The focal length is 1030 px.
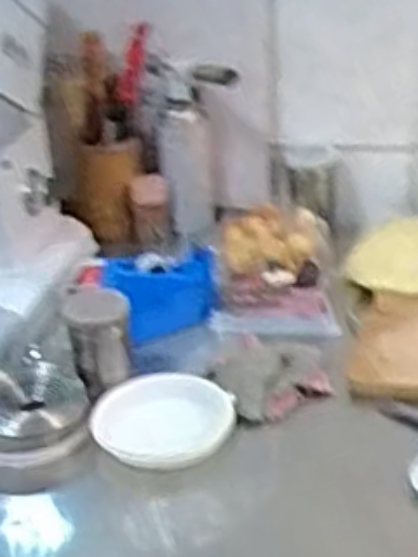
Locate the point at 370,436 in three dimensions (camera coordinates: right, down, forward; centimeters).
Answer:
(15.5, 15.1, 97.7)

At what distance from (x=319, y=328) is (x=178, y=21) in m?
0.423

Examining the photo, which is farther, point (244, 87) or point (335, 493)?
point (244, 87)

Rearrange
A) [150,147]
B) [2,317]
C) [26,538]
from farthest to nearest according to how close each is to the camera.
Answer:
[150,147] > [2,317] > [26,538]

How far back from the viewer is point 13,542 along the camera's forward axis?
0.907 metres

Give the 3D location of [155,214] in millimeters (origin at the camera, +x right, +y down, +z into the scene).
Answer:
(-69, -81, 1357)

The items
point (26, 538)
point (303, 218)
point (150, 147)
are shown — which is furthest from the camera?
point (150, 147)

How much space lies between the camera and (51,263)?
1312 millimetres

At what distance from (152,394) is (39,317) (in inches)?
8.04

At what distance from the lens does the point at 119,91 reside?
1.318m

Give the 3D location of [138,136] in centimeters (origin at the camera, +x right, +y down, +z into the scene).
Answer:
(-9.3, -18.3, 137.7)

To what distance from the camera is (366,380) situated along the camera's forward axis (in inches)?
41.30

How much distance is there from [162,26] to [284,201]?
0.886ft

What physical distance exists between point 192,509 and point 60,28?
60.4cm

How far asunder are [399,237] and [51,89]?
472 millimetres

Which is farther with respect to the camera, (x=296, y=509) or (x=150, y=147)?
(x=150, y=147)

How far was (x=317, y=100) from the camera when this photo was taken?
1.332 m

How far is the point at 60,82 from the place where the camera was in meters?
1.319

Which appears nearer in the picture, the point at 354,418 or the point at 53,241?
the point at 354,418

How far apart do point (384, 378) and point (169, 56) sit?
495 mm

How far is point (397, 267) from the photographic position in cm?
121.4

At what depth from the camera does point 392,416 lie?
39.78 inches

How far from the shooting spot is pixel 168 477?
3.134 feet
